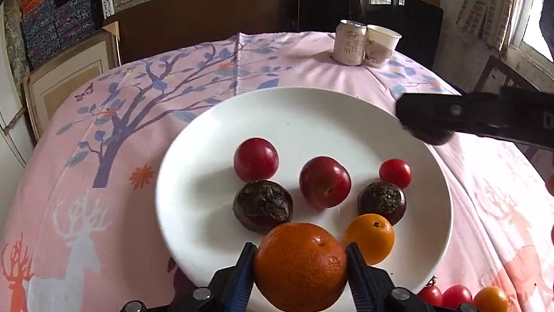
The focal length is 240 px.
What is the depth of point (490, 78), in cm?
60.4
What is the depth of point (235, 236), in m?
0.175
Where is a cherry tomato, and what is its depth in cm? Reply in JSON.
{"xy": [395, 171], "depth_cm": 20.3}
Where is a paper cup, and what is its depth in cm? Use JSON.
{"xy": [381, 40], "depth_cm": 38.5}
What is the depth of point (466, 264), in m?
0.177
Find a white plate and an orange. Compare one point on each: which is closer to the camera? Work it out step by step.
White plate: pixel (307, 123), depth ≈ 26.8 cm
Orange: pixel (300, 263), depth ≈ 9.4 cm
Compare the depths: 9.4 < 26.8
Answer: orange
